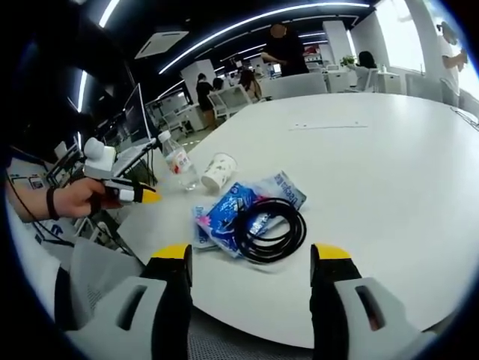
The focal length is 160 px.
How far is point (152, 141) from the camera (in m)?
0.525
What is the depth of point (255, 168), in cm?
41.7
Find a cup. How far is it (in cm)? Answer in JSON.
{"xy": [223, 165], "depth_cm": 38.1}
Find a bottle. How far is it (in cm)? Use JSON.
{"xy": [178, 161], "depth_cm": 37.9}
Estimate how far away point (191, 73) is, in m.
4.286
